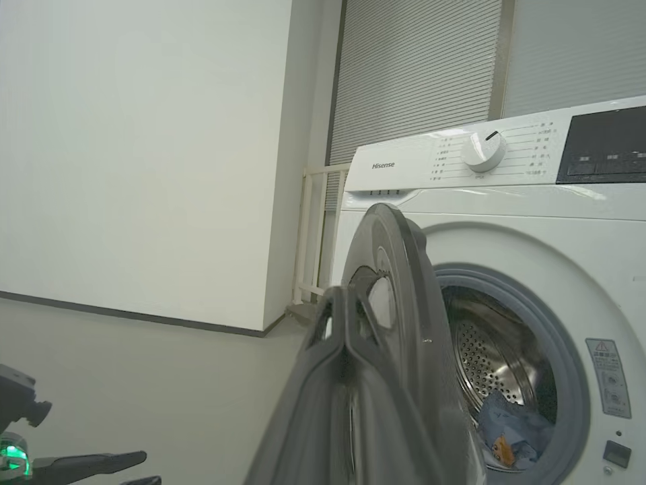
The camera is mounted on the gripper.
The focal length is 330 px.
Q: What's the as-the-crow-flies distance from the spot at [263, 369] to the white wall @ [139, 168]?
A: 1.1 metres
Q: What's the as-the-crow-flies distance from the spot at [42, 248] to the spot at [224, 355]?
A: 1.1 metres
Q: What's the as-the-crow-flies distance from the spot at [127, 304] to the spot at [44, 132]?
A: 0.9 metres
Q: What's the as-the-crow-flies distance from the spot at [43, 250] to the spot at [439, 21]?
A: 2.1 metres
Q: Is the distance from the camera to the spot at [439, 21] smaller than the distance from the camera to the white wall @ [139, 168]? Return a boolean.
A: true
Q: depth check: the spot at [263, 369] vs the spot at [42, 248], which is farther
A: the spot at [42, 248]
